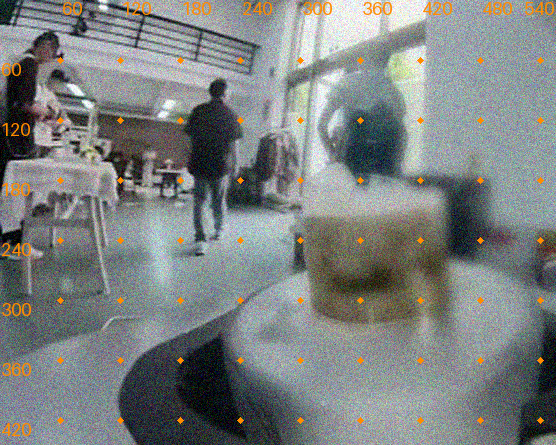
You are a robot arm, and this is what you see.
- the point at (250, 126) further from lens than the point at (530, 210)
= Yes.
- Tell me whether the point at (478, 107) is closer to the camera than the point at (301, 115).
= Yes.
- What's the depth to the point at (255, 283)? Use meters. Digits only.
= 2.09
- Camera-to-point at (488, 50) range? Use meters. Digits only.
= 1.49
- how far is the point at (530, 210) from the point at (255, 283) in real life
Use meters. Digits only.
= 2.18
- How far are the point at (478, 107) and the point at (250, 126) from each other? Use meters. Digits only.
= 5.10
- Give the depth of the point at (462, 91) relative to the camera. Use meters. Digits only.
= 1.81
